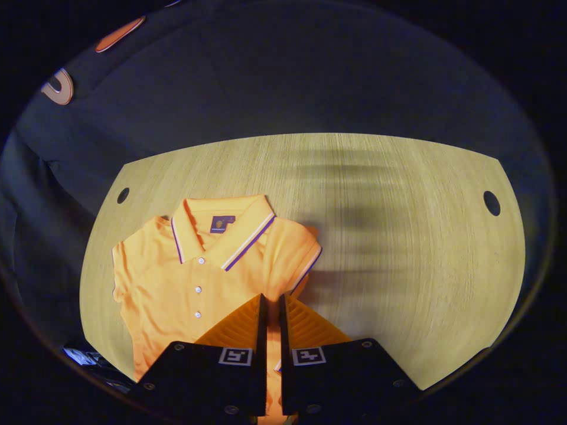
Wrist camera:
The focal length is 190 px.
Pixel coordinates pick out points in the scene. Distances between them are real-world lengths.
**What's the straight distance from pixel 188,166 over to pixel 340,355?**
Pixel 188,166 and pixel 340,355 are 416 millimetres apart.

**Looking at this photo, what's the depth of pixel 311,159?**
The depth of pixel 311,159 is 293 millimetres.

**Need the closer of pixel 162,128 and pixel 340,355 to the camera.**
Weighing pixel 162,128 against pixel 340,355 for camera distance, the nearer is pixel 340,355.

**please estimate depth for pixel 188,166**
Seen from the camera, pixel 188,166 lies at a depth of 354 millimetres.

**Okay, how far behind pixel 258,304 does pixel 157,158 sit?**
Compared with pixel 258,304, pixel 157,158 is farther from the lens by 290 millimetres.

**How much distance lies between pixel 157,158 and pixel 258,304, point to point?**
The 3D distance between pixel 157,158 and pixel 258,304 comes to 492 millimetres.

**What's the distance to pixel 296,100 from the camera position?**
The depth of pixel 296,100 is 244 millimetres.

